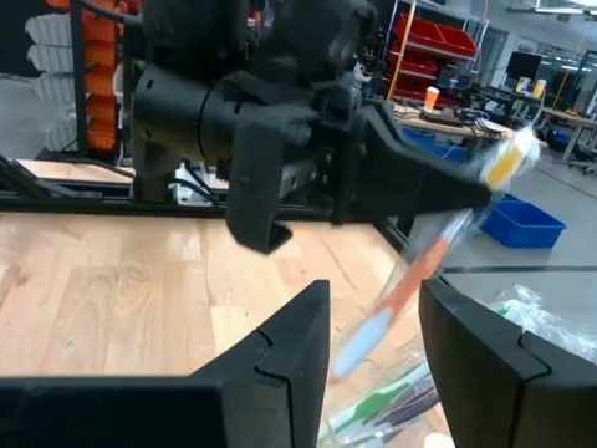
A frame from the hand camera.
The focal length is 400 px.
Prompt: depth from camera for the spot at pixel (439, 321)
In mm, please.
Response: Around 86 millimetres.

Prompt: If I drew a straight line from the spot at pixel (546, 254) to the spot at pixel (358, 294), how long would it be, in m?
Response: Around 2.838 metres.

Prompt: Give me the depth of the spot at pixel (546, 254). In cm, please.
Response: Around 275.4 centimetres.

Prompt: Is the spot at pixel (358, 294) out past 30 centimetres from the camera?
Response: Yep.

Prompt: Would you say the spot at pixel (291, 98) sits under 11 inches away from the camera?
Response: Yep.

